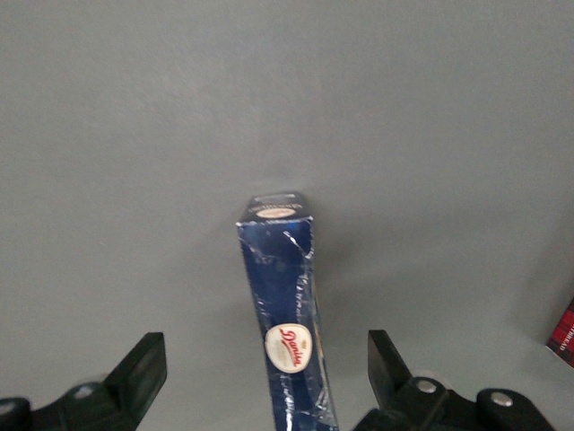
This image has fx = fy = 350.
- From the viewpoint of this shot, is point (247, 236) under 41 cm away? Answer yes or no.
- yes
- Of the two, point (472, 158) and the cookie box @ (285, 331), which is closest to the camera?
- the cookie box @ (285, 331)
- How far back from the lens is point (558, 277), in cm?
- 32.2 cm
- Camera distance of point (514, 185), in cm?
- 30.2 cm
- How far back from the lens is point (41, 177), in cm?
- 29.6 cm
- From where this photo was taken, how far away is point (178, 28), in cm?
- 26.7 cm
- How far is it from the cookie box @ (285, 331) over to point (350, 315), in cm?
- 15.0 cm
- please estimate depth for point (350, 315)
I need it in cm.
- 33.0 cm
